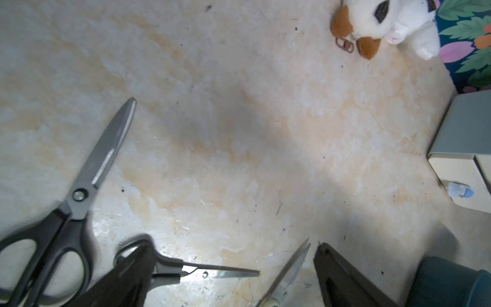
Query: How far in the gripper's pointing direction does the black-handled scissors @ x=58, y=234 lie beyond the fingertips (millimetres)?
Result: 28
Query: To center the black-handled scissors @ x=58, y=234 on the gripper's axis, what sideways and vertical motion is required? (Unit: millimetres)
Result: 138 left and 23 down
